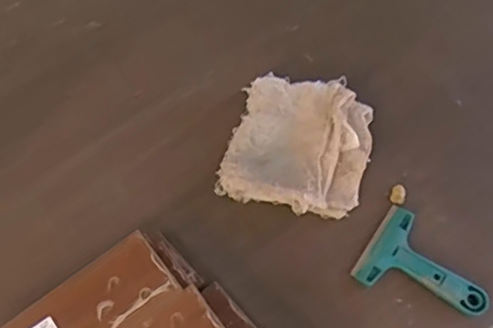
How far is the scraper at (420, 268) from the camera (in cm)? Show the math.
Edges: (371, 238), (487, 310)
True size ≈ 15.6 cm
Size in pixels = sqrt((487 - 371)^2 + (310 - 238)^2) = 137 px
Focal length ≈ 590 px
Distance from the camera = focal length * true size / size in pixels = 590 * 15.6 / 137 = 67.2 cm
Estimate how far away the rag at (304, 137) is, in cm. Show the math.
Edges: (226, 150), (371, 150)
True size ≈ 17.7 cm
Size in pixels = 371 - 226 = 145 px
Distance from the camera = focal length * true size / size in pixels = 590 * 17.7 / 145 = 72.0 cm
